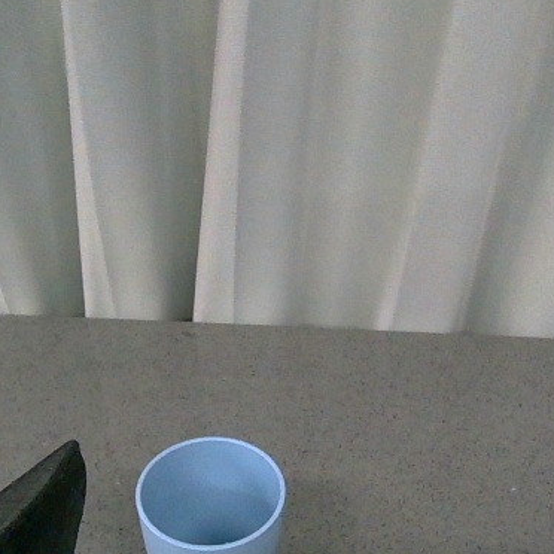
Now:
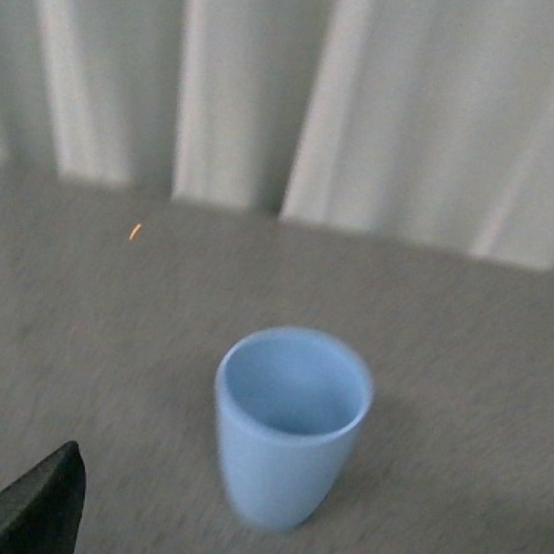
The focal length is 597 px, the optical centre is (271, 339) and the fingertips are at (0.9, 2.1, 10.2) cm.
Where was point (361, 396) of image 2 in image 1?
[278, 490]
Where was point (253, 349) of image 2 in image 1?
[167, 465]
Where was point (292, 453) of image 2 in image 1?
out of view
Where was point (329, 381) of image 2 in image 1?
[246, 481]
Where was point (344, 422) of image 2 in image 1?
[265, 518]
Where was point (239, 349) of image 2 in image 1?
[152, 467]
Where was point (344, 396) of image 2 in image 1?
[262, 493]
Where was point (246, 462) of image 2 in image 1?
out of view
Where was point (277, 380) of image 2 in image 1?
[195, 490]
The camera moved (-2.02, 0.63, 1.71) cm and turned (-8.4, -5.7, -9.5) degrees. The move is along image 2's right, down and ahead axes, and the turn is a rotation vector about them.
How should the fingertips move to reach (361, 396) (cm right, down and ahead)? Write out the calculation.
Match in image 1: (278, 490)
Lens distortion: small
With the camera's turn undone = (278, 490) rotated by (8.4, 5.7, 9.5) degrees = (319, 404)
Disparity in x = 319 - 361 = -42 px
Pixels from centre = 319 - 271 = 48 px
Depth = (focal length * move right - pixels from centre * move ahead) / disparity = (597 * (-2.02) - 48 * 1.71) / (-42) = (-1205.94 - 82.08) / (-42) = -1288.02 / (-42) = 30.7 cm
Right of the camera = (x - centre x) * depth / focal length = (361 - 271) * 30.7 / 597 = 4.6 cm
Down from the camera = (y - centre y) * depth / focal length = (396 - 339) * 30.7 / 597 = 2.9 cm
From the fingertips = (right, down, depth) - fingertips = (4.6, 2.9, 30.7) - (0.9, 2.1, 10.2) = (3.7, 0.8, 20.5) cm
Between the fingers? no
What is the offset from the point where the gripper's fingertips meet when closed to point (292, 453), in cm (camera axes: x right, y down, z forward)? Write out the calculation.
Match in image 1: out of view, so can't triangulate
Estimated depth: about 28.1 cm
Right of the camera = (x - centre x) * depth / focal length = (292 - 271) * 28.1 / 597 = 1.0 cm
Down from the camera = (y - centre y) * depth / focal length = (453 - 339) * 28.1 / 597 = 5.4 cm
From the fingertips = (right, down, depth) - fingertips = (1.0, 5.4, 28.1) - (0.9, 2.1, 10.2) = (0.1, 3.3, 17.9) cm
Between the fingers? no
